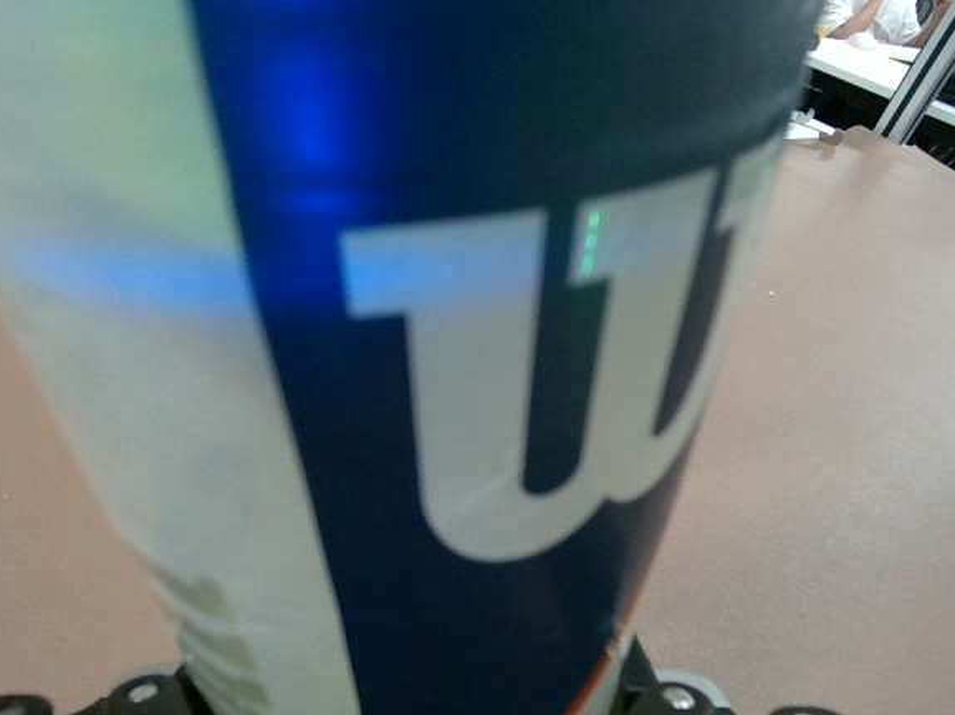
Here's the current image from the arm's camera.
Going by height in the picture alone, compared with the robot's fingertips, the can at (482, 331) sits higher.
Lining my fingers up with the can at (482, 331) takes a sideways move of 0.5 inches right.
